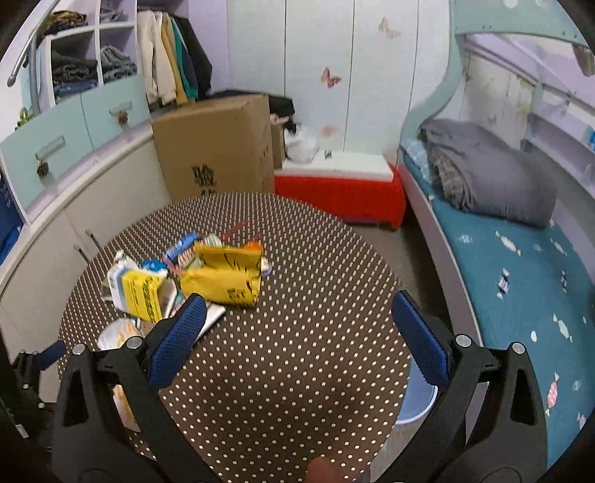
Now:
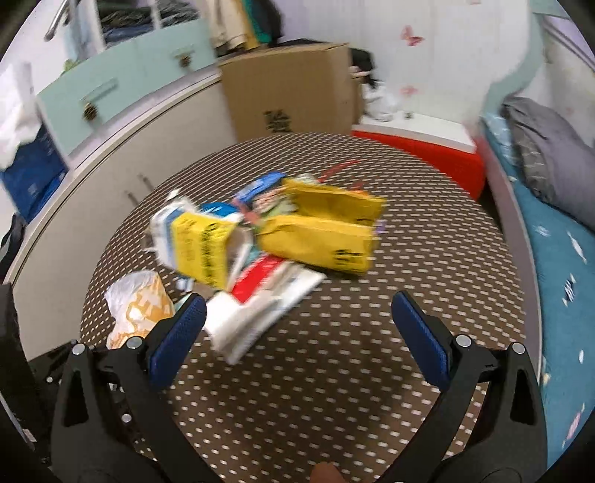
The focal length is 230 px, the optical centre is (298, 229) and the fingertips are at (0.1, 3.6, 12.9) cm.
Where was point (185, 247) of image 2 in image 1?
[132, 295]
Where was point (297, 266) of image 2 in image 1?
[207, 304]
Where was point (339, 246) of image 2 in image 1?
[231, 288]
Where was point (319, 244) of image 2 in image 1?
[217, 287]
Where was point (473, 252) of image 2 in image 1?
[355, 279]
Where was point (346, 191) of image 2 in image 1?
[235, 249]
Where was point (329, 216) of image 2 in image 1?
[226, 267]
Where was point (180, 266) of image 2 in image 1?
[130, 309]
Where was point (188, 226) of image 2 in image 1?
[133, 279]
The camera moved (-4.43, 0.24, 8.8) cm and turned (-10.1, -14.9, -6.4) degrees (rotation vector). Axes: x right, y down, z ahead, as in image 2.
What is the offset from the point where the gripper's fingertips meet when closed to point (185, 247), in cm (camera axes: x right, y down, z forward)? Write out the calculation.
Match in image 1: (132, 295)
Lens distortion: too large to triangulate
Estimated depth ≈ 18.4 cm
Right of the camera ≈ -9.9 cm
Down from the camera ≈ 1.6 cm
From the fingertips = (right, down, depth) - fingertips = (-9.9, 1.6, 18.4) - (0.1, 3.6, 12.9) = (-10.0, -2.0, 5.5) cm
Is that point where the fingertips would close? no
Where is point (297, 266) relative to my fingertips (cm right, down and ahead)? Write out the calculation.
Match in image 1: (207, 304)
Lens distortion: too large to triangulate
Estimated depth ≈ 19.6 cm
Right of the camera = (x - centre x) * depth / focal length = (297 - 298) * 19.6 / 230 = -0.1 cm
Down from the camera = (y - centre y) * depth / focal length = (266 - 229) * 19.6 / 230 = 3.2 cm
From the fingertips = (right, down, depth) - fingertips = (-0.1, 3.2, 19.6) - (0.1, 3.6, 12.9) = (-0.2, -0.4, 6.7) cm
Is that point where the fingertips would close? no
